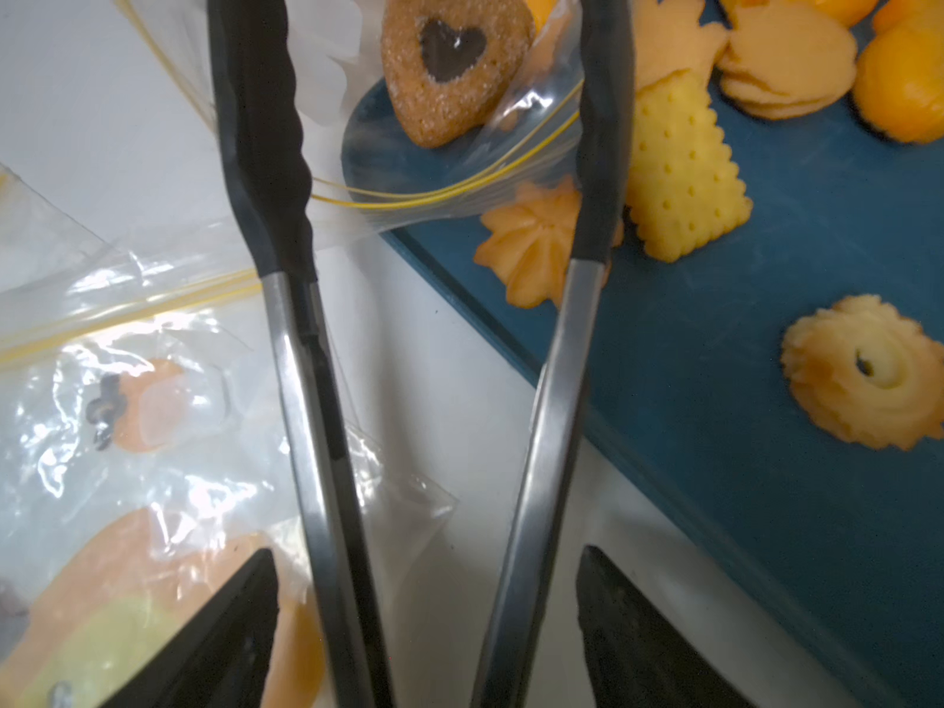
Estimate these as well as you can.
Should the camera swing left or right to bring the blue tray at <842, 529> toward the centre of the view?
right

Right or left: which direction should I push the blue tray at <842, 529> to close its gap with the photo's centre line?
left

